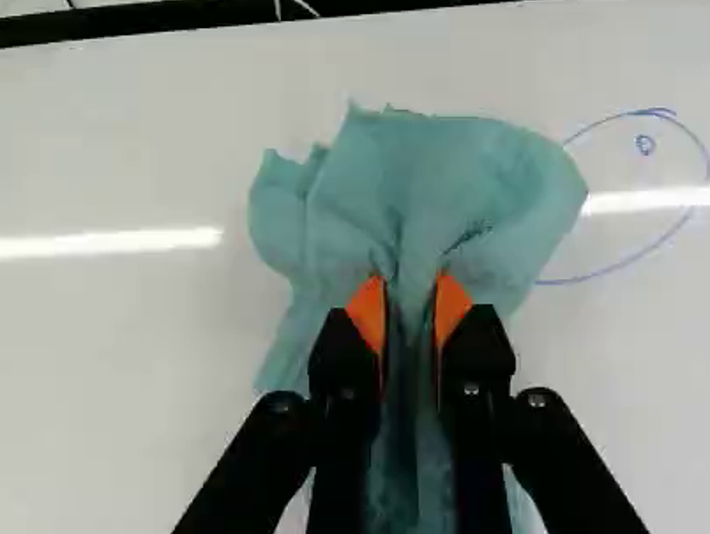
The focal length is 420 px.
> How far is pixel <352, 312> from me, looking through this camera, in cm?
About 14.9 cm.
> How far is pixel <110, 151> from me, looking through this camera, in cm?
About 31.2 cm.
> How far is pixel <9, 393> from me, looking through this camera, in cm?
About 27.8 cm.
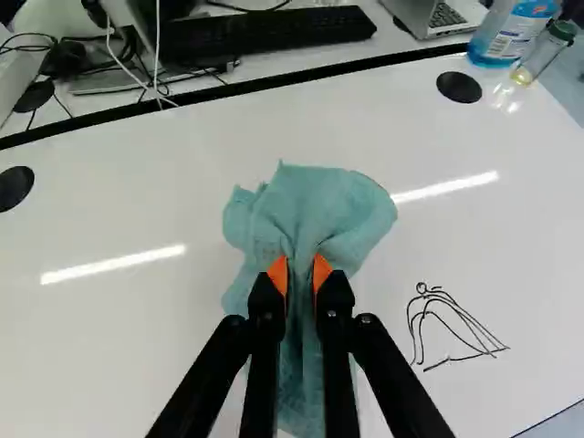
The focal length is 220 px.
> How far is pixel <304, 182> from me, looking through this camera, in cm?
About 18.4 cm.
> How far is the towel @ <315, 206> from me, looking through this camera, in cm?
About 17.9 cm.
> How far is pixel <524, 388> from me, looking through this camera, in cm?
About 24.6 cm.
